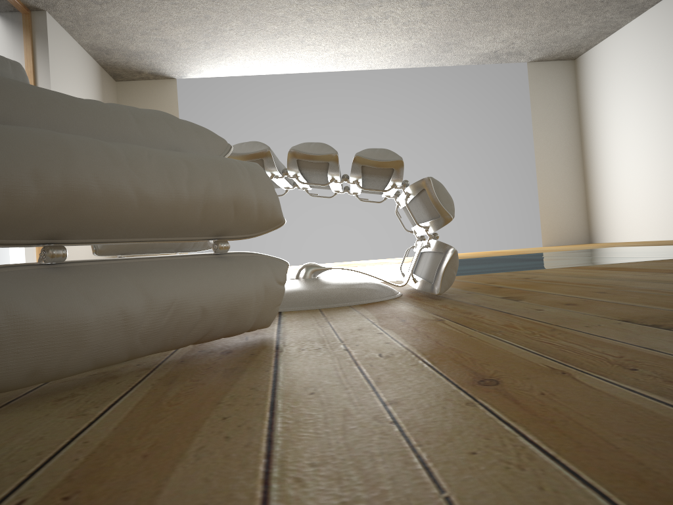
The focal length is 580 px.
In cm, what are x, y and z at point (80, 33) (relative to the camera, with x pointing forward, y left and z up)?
(569, 250, 197)

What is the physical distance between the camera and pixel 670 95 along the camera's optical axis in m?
5.93

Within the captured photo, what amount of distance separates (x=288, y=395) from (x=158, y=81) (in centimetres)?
737

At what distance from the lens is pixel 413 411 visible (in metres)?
0.48

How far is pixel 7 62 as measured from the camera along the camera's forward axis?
7.13 feet

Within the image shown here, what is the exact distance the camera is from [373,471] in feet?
1.16

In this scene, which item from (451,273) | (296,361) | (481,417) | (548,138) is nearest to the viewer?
(481,417)

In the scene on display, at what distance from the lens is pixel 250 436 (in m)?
0.44

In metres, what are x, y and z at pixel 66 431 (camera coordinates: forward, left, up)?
(0.49, 0.23, -0.17)

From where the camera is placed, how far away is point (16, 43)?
4850mm

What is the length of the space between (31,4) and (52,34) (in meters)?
0.31

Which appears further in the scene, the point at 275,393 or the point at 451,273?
the point at 451,273

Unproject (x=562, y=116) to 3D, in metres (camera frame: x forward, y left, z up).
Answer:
(7.72, -3.00, 1.57)

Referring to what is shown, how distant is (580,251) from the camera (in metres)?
4.47

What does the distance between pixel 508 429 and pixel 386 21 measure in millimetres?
6025

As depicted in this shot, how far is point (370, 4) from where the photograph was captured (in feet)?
18.1

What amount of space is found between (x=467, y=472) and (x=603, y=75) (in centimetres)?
777

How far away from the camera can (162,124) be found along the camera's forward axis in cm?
93

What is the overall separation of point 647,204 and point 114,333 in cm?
685

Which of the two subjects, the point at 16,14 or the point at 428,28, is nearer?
the point at 16,14

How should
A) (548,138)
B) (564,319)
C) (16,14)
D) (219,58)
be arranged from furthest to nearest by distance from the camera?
(548,138)
(219,58)
(16,14)
(564,319)

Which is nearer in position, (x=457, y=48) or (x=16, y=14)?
(x=16, y=14)

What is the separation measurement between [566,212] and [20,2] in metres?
6.54
